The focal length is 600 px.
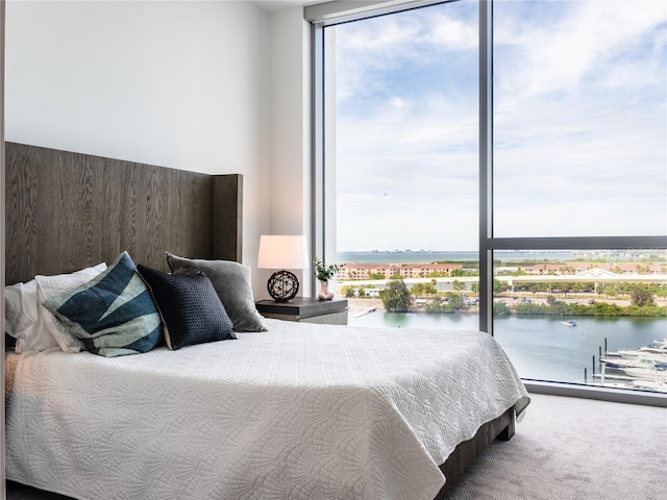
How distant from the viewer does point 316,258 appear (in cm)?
472

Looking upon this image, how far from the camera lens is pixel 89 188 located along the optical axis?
3.05 m

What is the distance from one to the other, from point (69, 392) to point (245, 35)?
3.12 meters

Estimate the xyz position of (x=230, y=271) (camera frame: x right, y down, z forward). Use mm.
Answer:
(-565, 118, 3299)

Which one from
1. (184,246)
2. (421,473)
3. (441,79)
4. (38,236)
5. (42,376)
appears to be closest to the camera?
(421,473)

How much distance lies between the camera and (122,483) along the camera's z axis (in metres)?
2.00

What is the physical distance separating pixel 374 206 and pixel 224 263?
1653 mm

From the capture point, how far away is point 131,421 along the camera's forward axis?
6.67 feet

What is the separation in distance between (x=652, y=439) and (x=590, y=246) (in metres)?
1.29

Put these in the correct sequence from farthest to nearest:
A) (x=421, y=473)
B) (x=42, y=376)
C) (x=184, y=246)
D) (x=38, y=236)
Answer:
(x=184, y=246), (x=38, y=236), (x=42, y=376), (x=421, y=473)

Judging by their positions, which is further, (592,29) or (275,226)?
(275,226)

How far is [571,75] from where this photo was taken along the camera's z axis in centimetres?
401

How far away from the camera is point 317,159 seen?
15.6ft

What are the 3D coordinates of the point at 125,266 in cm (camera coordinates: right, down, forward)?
(-95, 7, 273)

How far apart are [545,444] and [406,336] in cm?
90

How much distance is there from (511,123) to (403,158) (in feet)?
2.69

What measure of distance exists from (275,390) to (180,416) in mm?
345

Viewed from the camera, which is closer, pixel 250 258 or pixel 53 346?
pixel 53 346

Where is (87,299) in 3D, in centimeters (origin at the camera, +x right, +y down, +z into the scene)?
(-101, 20, 246)

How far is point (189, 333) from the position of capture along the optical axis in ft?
8.70

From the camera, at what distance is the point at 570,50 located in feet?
13.1

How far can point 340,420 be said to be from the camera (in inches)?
69.4

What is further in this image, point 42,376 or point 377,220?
point 377,220
